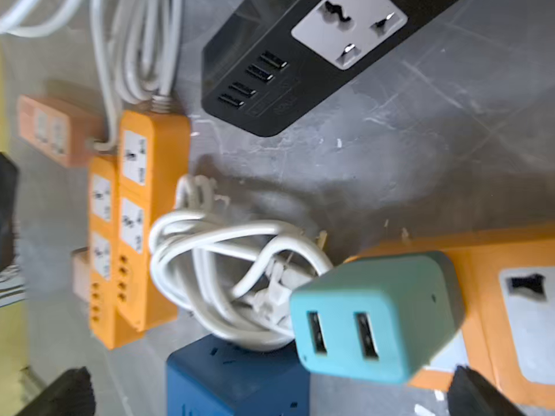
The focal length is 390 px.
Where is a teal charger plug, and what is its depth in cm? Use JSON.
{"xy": [375, 315], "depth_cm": 11.0}
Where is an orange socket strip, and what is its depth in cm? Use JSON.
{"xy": [153, 135], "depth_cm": 27.4}
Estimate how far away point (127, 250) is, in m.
0.304
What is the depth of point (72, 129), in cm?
38.1
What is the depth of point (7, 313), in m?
0.661
